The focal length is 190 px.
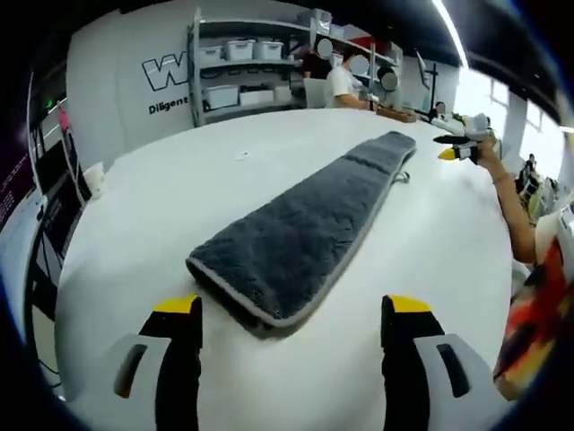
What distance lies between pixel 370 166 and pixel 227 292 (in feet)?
1.099

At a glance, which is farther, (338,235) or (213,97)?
(213,97)

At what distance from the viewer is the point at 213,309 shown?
150 mm

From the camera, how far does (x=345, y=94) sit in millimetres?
1249

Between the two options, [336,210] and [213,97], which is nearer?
[336,210]

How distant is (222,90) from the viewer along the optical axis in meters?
1.764

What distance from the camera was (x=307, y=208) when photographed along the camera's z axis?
23.0 cm

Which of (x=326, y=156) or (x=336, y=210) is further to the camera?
(x=326, y=156)

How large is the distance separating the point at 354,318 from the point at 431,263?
0.413 ft

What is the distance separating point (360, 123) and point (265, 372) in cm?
96.2

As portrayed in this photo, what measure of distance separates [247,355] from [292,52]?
132.79 inches

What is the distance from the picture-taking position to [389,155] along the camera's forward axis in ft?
1.298

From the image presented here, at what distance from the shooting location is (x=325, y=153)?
441 mm

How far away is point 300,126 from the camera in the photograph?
677 mm

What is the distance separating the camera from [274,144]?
1.637 feet

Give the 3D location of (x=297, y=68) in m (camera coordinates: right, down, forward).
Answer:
(0.102, -2.295, 2.337)

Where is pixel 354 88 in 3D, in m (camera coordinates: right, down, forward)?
(0.555, -1.100, 1.318)
